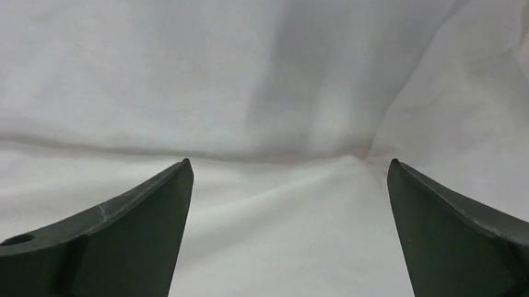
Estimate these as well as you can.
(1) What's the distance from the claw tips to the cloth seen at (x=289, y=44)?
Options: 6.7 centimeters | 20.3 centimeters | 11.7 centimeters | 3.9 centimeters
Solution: 6.7 centimeters
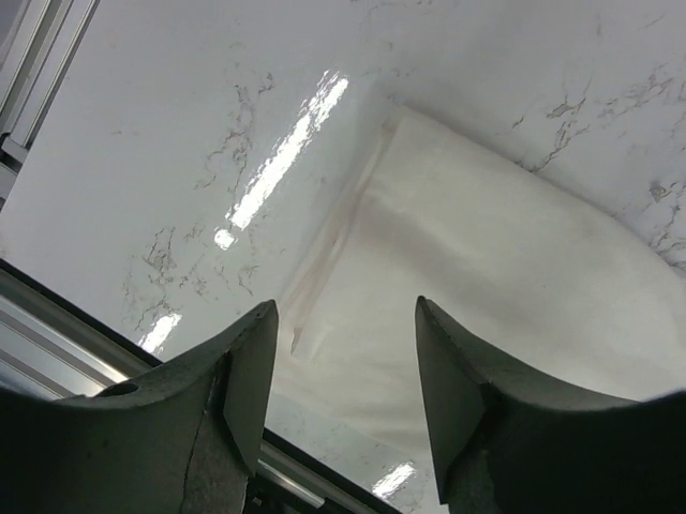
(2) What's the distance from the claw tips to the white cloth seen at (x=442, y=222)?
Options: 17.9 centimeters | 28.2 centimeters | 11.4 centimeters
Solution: 11.4 centimeters
